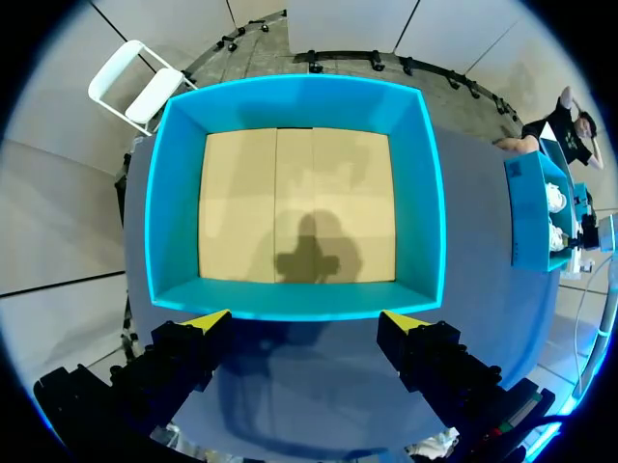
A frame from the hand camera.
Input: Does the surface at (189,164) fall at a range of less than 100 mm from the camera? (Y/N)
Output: N
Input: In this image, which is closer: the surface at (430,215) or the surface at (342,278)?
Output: the surface at (430,215)
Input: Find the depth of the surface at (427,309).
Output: approx. 203 mm
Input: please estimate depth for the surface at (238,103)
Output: approx. 252 mm
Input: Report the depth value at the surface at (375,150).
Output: approx. 338 mm
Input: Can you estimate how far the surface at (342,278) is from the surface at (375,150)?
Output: approx. 237 mm
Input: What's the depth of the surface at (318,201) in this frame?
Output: approx. 338 mm
